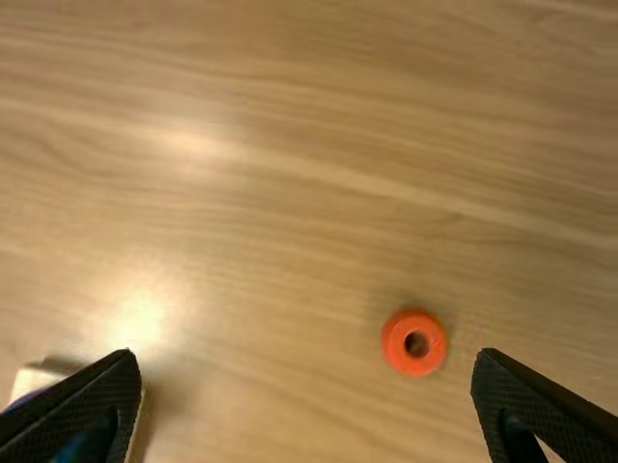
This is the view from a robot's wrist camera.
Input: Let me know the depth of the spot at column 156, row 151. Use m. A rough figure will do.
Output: 0.28 metres or so.
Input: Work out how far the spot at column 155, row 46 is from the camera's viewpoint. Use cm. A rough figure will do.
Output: 29 centimetres.
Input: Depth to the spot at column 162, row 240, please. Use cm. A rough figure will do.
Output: It's about 27 centimetres away.
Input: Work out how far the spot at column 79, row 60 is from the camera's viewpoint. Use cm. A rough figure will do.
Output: 29 centimetres from the camera.
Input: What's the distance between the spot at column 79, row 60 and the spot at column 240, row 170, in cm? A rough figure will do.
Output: Somewhere around 16 centimetres.
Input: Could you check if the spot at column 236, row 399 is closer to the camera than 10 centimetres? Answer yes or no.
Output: No.
